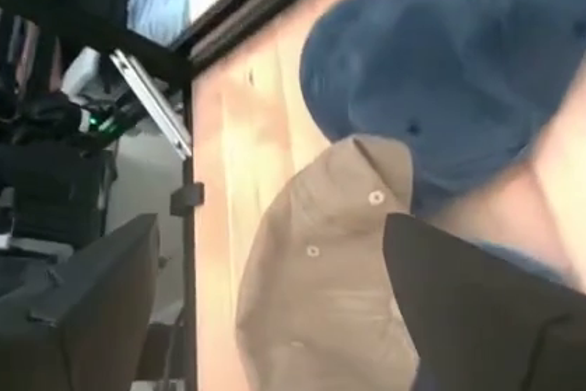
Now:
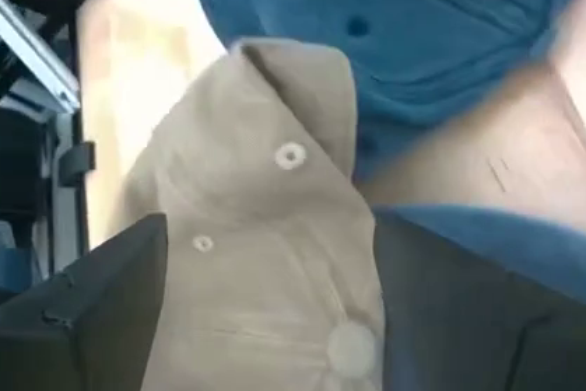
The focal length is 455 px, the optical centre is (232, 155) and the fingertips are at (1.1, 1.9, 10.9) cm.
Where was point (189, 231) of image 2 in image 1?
[305, 243]
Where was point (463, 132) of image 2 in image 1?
[476, 199]
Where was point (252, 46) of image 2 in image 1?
[358, 139]
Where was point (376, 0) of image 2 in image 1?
[427, 115]
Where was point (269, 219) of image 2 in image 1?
[359, 234]
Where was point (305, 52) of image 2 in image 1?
[386, 144]
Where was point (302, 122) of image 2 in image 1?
[384, 181]
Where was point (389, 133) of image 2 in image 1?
[430, 198]
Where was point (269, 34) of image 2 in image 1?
[358, 128]
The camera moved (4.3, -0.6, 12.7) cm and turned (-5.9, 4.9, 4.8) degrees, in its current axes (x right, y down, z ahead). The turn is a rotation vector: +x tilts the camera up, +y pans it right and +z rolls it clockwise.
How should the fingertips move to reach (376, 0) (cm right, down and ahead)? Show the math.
Same point in image 1: (427, 115)
Lens distortion: small
Without the rotation = (427, 115) rotated by (5.9, -4.9, -4.8) degrees = (379, 55)
Disparity in y = 55 - 0 = 55 px
Pixels from centre = 55 - 155 = -100 px
Depth = (focal length * move down - pixels from centre * move ahead) / disparity = (455 * (-0.6) - (-100) * 12.7) / 55 = (-273 - (-1270)) / 55 = 997 / 55 = 18.1 cm
Right of the camera = (x - centre x) * depth / focal length = (376 - 232) * 18.1 / 455 = 5.7 cm
Down from the camera = (y - centre y) * depth / focal length = (0 - 155) * 18.1 / 455 = -6.2 cm
Offset = (right, down, depth) - fingertips = (5.7, -6.2, 18.1) - (1.1, 1.9, 10.9) = (4.6, -8.1, 7.2) cm
Between the fingers? no
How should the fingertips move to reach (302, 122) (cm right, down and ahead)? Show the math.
Same point in image 1: (384, 181)
Lens distortion: small
Without the rotation = (384, 181) rotated by (5.9, -4.9, -4.8) degrees = (342, 123)
Disparity in x = 342 - 302 = 40 px
Pixels from centre = 342 - 232 = 110 px
Depth = (focal length * move right - pixels from centre * move ahead) / disparity = (455 * 4.3 - 110 * 12.7) / 40 = (1956.5 - 1397) / 40 = 559.5 / 40 = 14.0 cm
Right of the camera = (x - centre x) * depth / focal length = (302 - 232) * 14.0 / 455 = 2.2 cm
Down from the camera = (y - centre y) * depth / focal length = (122 - 155) * 14.0 / 455 = -1.0 cm
Offset = (right, down, depth) - fingertips = (2.2, -1.0, 14.0) - (1.1, 1.9, 10.9) = (1.1, -2.9, 3.1) cm
Between the fingers? no
